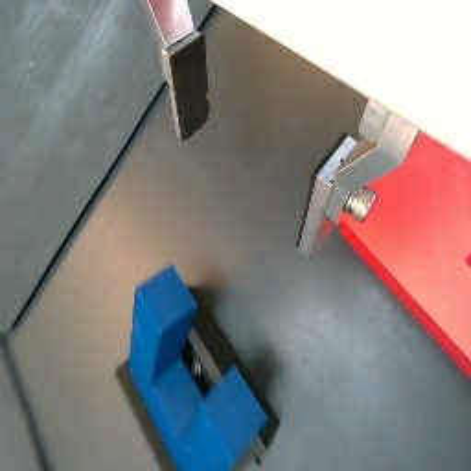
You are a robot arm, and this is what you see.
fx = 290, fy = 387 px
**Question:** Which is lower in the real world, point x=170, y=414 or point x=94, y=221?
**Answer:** Point x=94, y=221

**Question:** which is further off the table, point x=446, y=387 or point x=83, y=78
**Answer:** Point x=83, y=78

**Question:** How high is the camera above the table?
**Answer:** Approximately 25.1 centimeters

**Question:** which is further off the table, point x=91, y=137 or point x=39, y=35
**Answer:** Point x=39, y=35

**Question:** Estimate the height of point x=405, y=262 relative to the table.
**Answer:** Approximately 5.3 centimeters

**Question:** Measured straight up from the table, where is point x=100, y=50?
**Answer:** Approximately 4.9 centimeters

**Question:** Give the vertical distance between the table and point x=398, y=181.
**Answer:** Approximately 5.3 centimeters

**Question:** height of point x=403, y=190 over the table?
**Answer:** Approximately 5.3 centimeters

